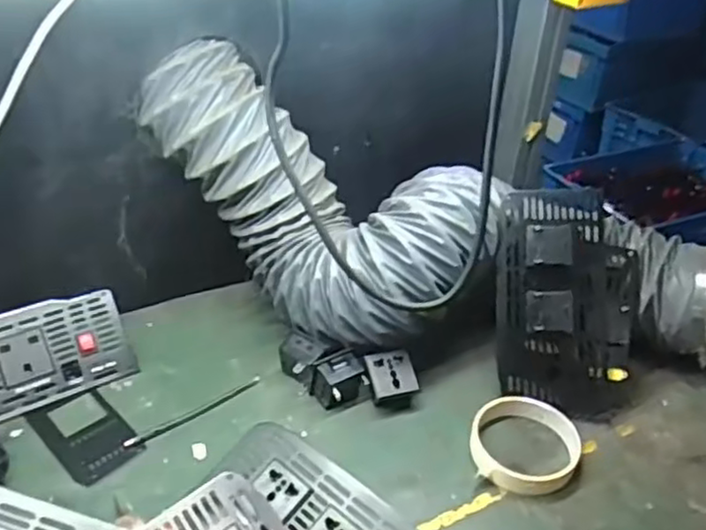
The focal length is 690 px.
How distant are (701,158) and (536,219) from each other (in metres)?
1.73

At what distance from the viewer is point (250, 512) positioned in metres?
0.43

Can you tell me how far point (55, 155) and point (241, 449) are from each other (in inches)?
11.25

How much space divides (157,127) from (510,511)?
41.4cm

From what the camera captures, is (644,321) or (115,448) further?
(644,321)

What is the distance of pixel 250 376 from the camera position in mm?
607

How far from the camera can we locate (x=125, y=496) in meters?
0.50

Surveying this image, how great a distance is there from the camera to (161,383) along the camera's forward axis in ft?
1.96

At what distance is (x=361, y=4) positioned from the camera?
63.7 cm

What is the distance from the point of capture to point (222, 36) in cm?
58.1

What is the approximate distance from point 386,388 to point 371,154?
0.888 ft

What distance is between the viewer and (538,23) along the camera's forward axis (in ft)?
2.27

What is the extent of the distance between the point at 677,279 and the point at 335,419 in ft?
1.05

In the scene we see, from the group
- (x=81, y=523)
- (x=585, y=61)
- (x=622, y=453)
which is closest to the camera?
(x=81, y=523)

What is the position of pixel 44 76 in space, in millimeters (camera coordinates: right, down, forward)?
(-233, -143, 520)

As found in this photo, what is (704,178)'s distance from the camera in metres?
2.07

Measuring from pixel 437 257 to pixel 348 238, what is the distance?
0.08 metres

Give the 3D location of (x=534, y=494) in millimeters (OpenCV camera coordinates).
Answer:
(137, 173, 518)

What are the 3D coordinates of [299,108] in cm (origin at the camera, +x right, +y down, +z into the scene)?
(-5.3, -15.4, 67.7)

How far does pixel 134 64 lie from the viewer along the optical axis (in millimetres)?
553

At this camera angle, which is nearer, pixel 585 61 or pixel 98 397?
pixel 98 397

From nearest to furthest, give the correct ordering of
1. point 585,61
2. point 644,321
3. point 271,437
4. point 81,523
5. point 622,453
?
point 81,523 < point 271,437 < point 622,453 < point 644,321 < point 585,61

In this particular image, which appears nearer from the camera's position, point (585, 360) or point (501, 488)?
point (501, 488)
